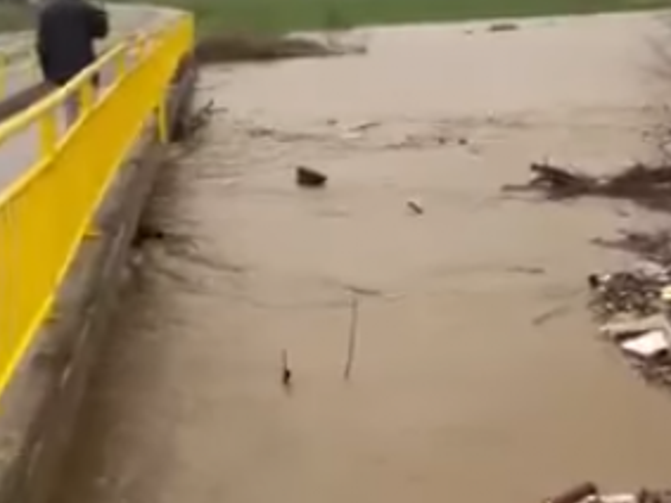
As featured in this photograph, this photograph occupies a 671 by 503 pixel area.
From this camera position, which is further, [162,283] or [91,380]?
[162,283]

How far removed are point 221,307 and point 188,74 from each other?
11.9 metres

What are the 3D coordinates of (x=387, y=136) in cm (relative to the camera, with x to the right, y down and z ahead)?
(64, -141, 1653)

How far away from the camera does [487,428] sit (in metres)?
5.15

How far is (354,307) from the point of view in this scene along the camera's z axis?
285 inches

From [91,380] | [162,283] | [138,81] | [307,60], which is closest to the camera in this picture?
[91,380]

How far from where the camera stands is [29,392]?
408 centimetres

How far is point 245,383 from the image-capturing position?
18.4 ft

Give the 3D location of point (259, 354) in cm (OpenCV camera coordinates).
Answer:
(-34, 46, 610)

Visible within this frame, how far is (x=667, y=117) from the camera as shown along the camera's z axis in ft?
37.9

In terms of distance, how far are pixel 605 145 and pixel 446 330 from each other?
8996 mm

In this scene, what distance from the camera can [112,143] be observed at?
7.42 meters

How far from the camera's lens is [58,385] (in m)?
4.23

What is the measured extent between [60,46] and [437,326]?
12.5 feet

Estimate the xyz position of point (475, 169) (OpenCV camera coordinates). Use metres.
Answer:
(1.39, -0.81, 13.49)

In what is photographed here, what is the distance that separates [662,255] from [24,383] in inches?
218

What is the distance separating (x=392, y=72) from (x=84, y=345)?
22815mm

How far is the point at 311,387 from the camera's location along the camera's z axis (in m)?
5.61

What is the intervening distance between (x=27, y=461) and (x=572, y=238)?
6538 mm

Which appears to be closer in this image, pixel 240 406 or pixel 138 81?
pixel 240 406

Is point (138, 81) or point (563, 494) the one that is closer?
point (563, 494)

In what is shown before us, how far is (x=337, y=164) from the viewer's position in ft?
44.9

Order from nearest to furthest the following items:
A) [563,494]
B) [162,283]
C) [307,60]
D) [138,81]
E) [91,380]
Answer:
[563,494], [91,380], [162,283], [138,81], [307,60]
